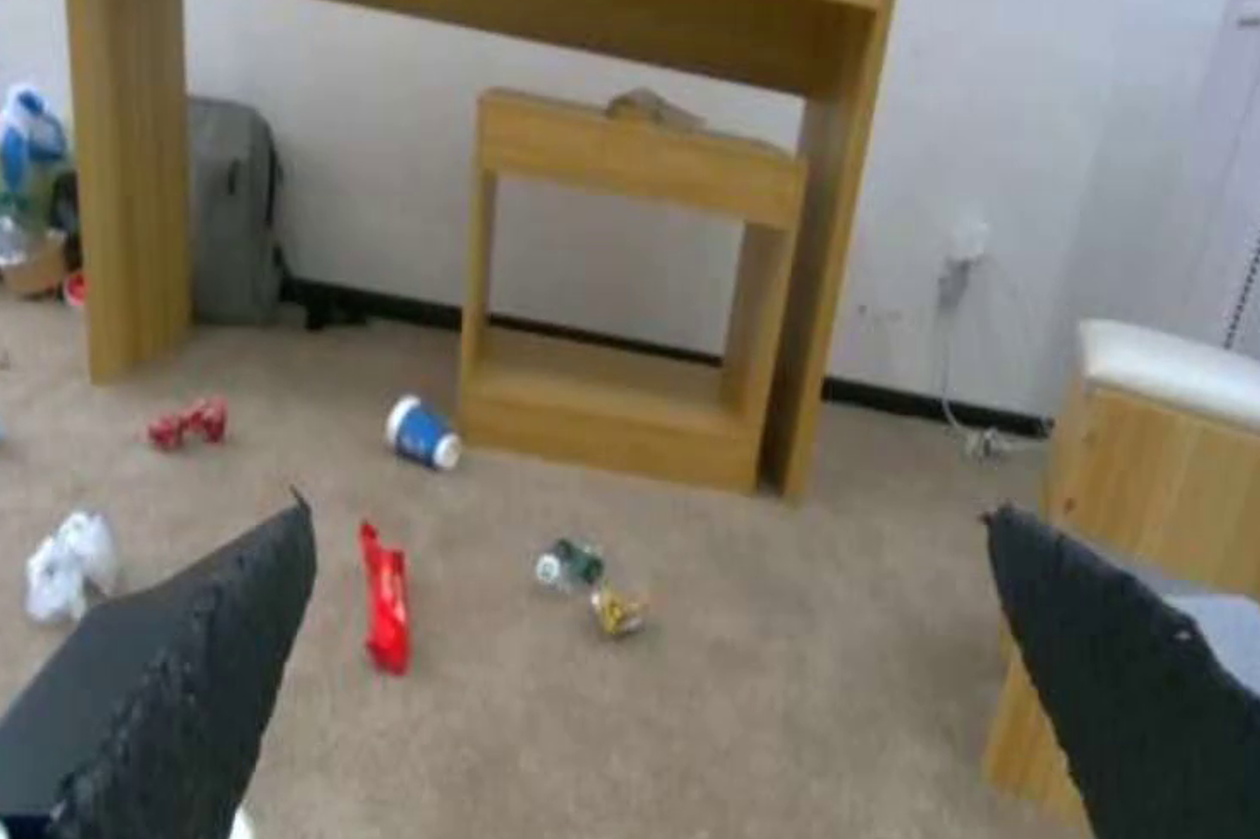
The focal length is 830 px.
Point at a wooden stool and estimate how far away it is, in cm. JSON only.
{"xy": [1185, 507], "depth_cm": 86.6}
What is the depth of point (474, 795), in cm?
87.1
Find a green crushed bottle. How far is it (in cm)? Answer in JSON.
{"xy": [567, 563], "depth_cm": 123.1}
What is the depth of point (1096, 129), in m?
1.989
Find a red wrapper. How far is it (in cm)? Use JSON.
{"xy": [387, 596], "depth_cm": 108.4}
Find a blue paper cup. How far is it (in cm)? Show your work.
Pixel: (423, 433)
Edge pixels: (388, 413), (459, 460)
Span in pixels = √((459 - 388)² + (460 - 413)²) = 85 px
True span ≈ 14.2 cm
Depth = focal length · true span / span in pixels = 830 · 14.2 / 85 = 138.7 cm
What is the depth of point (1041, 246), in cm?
207.0
